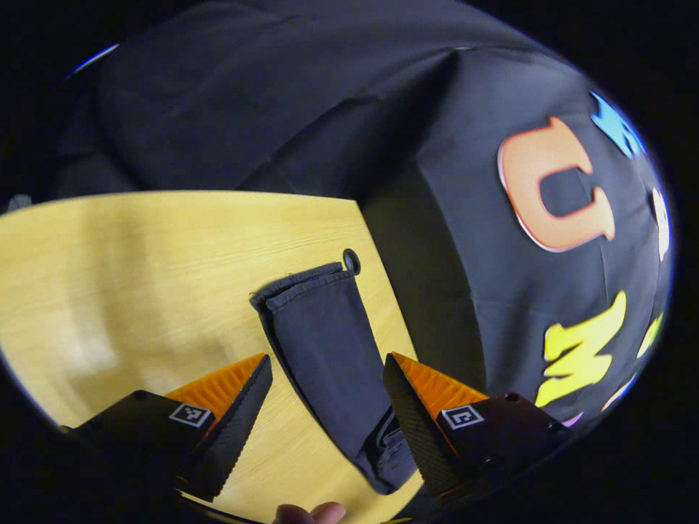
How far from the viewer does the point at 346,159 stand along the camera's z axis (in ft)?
1.674

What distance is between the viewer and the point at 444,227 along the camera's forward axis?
443 millimetres

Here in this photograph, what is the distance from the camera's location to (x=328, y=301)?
31.4cm

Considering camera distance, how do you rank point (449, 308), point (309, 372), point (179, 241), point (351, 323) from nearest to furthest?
1. point (179, 241)
2. point (309, 372)
3. point (351, 323)
4. point (449, 308)

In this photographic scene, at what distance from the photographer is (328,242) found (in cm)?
39.7

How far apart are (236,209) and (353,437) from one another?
392mm

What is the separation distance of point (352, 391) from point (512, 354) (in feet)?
1.325

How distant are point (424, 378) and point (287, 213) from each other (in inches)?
11.77

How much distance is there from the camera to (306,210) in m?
0.372

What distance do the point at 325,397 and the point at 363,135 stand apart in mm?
576

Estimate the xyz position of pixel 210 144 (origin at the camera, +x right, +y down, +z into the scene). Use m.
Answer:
(-0.330, -0.330, 0.425)

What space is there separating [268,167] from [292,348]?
1.736 ft

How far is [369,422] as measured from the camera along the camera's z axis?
0.962 feet

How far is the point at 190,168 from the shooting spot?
0.462 meters

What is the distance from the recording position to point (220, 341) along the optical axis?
17.9cm

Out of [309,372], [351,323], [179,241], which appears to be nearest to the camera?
[179,241]

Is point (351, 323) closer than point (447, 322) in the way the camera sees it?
Yes

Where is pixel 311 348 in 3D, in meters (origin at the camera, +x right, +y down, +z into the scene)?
(-0.045, 0.118, 0.258)

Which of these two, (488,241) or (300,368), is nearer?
(300,368)

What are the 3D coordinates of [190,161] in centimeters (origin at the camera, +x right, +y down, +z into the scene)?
(-40.2, -30.0, 44.3)

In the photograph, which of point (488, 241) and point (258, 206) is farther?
point (488, 241)

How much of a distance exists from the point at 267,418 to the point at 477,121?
2.149 ft

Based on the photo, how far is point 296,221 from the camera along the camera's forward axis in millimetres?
339
